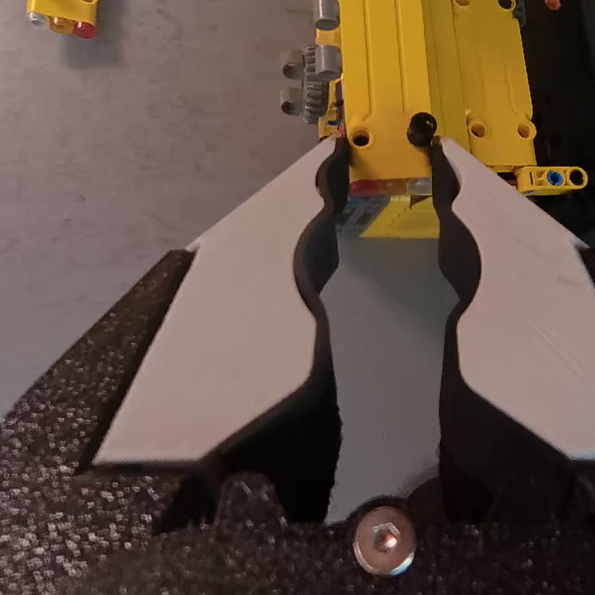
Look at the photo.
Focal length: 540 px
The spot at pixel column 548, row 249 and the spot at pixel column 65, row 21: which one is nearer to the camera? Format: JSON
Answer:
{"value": "spot at pixel column 548, row 249"}
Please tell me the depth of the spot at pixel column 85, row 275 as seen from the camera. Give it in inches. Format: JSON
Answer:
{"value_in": 8.9}
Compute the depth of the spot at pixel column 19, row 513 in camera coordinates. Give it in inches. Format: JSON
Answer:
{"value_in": 2.7}
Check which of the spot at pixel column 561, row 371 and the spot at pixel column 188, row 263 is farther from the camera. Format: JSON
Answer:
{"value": "spot at pixel column 188, row 263"}
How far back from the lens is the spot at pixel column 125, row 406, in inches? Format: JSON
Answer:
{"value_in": 3.1}
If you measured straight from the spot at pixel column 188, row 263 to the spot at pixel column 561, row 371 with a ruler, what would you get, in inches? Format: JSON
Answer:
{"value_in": 2.5}
